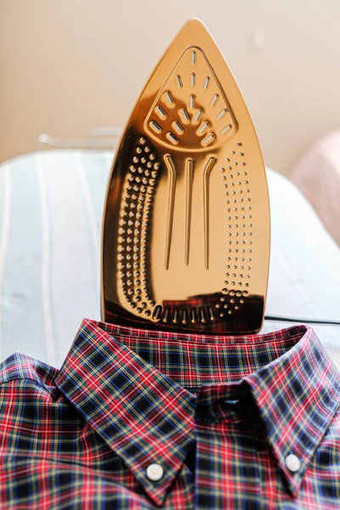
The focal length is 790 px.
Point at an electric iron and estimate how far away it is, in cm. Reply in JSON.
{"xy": [188, 202], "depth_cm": 55.8}
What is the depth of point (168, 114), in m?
0.537
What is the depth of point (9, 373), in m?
0.506
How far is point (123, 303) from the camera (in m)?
0.569
